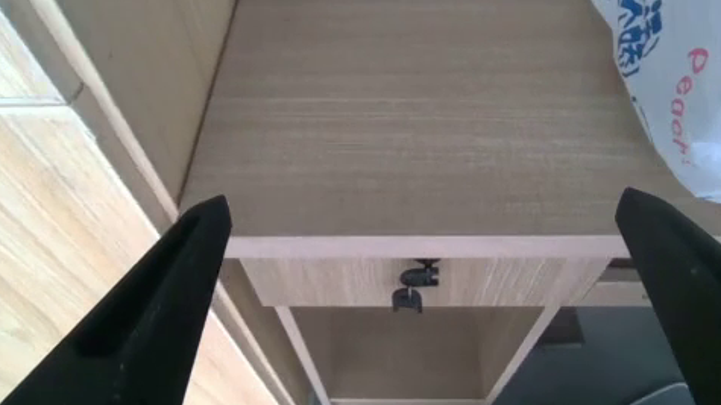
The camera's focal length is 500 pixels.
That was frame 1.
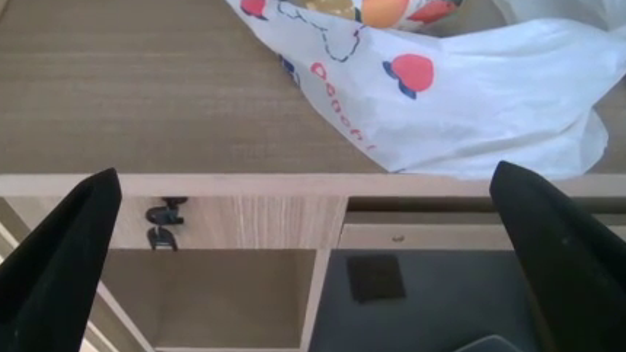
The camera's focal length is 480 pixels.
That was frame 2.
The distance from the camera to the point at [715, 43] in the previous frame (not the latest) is 0.281 m.
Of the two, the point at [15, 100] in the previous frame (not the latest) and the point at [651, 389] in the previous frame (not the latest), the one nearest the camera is the point at [15, 100] in the previous frame (not the latest).
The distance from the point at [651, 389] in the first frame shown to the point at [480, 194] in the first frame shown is 0.830 m.
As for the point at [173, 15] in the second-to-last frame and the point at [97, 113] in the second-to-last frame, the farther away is the point at [173, 15] in the second-to-last frame.
